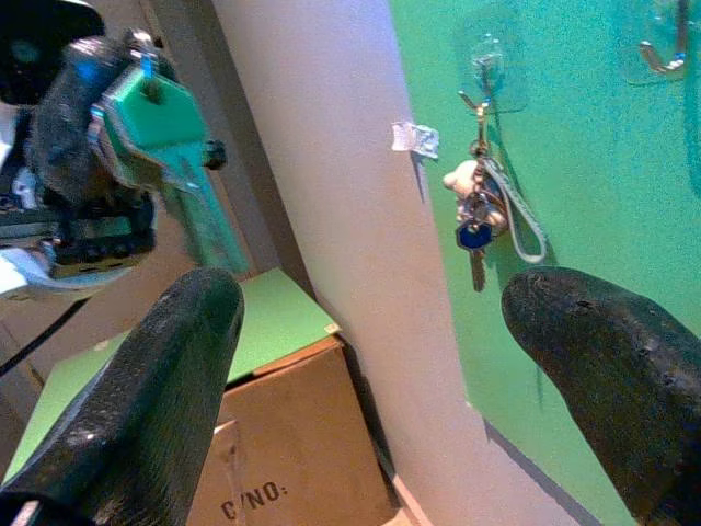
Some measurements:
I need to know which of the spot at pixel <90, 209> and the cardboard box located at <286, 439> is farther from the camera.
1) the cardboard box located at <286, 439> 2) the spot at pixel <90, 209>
1
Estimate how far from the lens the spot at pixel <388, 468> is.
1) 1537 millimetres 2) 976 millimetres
2
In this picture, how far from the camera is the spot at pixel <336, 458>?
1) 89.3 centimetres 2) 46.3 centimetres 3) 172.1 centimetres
1
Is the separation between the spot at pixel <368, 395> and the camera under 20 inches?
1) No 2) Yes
1
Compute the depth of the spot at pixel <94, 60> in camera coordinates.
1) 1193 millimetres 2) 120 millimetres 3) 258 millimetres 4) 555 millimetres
2
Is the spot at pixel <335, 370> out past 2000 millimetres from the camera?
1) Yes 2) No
2
